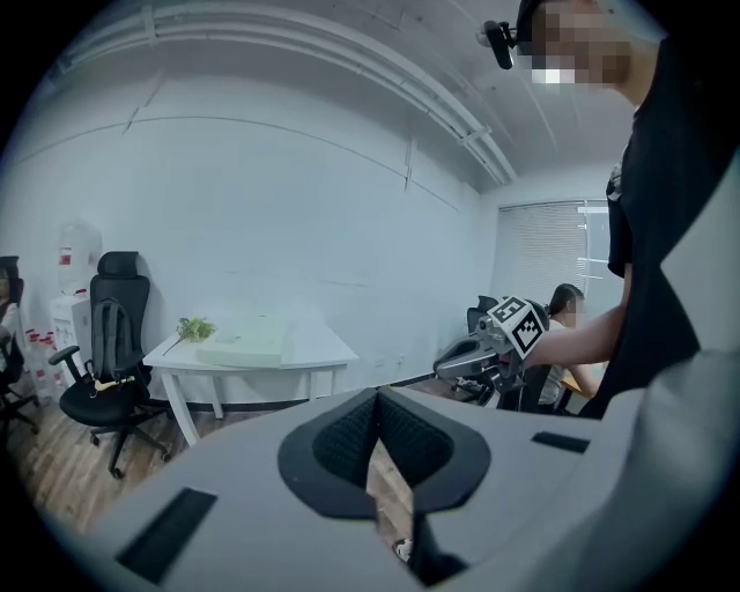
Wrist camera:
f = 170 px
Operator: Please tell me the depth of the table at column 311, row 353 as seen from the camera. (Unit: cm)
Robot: Around 74.7 cm
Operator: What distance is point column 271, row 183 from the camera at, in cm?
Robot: Around 94.7 cm
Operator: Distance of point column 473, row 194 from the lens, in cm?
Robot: Around 205.9 cm
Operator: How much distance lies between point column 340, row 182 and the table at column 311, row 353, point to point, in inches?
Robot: Around 47.6 in
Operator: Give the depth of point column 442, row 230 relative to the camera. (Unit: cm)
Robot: Around 179.8 cm
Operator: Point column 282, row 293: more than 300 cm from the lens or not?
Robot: No
